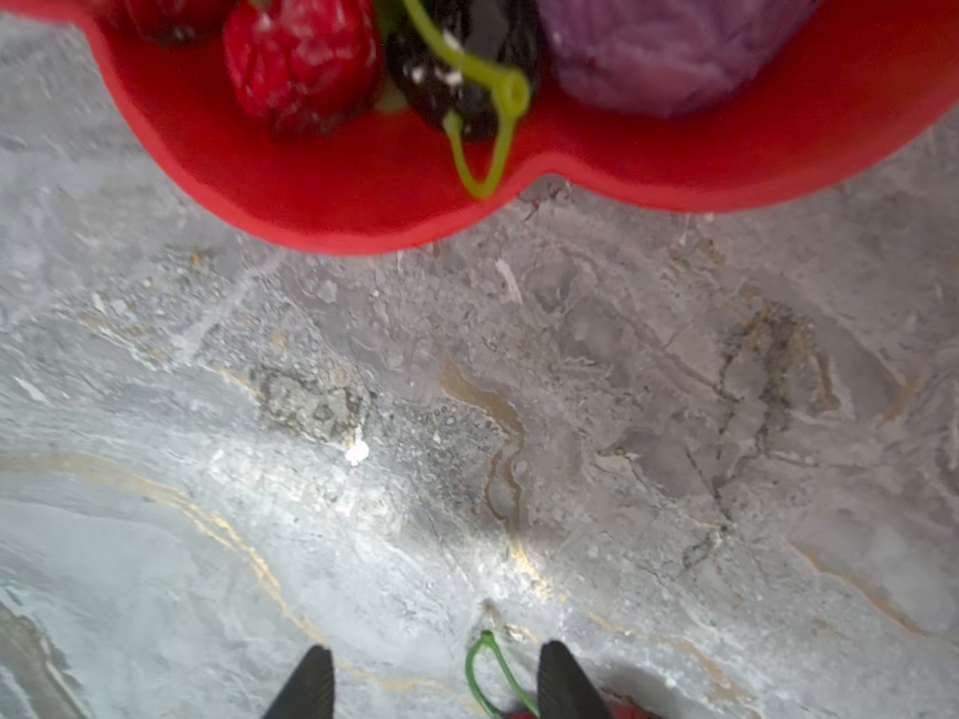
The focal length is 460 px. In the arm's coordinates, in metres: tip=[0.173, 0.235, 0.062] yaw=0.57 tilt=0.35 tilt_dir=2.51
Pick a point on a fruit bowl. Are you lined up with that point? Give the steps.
Fruit bowl: at (361, 191)
Spot straight below the gripper: (449, 552)
Offset right in the image ≈ -0.014 m
Offset up in the image ≈ 0.090 m
Image right, in the arm's axes = (cos(yaw), sin(yaw)) = (cos(0.57), sin(0.57)) = (0.842, 0.540)
Image up, in the arm's axes = (-sin(yaw), cos(yaw)) = (-0.540, 0.842)
Move = offset right × image right + offset up × image up = -0.014 × (0.842, 0.540) + 0.090 × (-0.540, 0.842) = (-0.060, 0.068) m
Target = tip + move = (0.173, 0.235) + (-0.060, 0.068) = (0.113, 0.303) m
Distance to move = √((-0.060)² + 0.068²) = 0.091 m
Lined up (within 0.02 m)? 0.091 ≥ 0.02, so no
